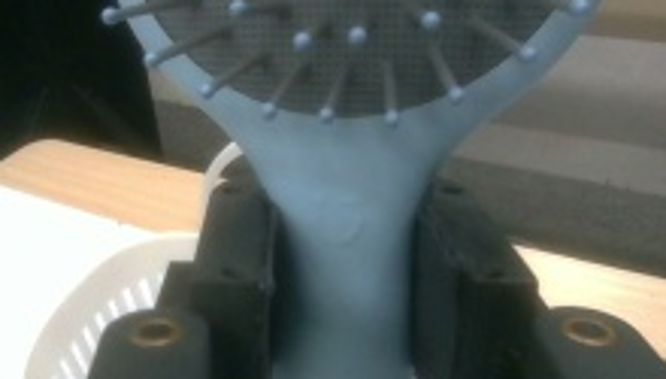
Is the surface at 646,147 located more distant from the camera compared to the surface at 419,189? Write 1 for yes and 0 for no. 1
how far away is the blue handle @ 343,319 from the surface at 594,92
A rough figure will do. 2.1 meters
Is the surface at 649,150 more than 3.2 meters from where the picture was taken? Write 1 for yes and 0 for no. 0
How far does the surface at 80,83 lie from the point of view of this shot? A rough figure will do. 1.5 meters
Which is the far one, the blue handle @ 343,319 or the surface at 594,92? The surface at 594,92
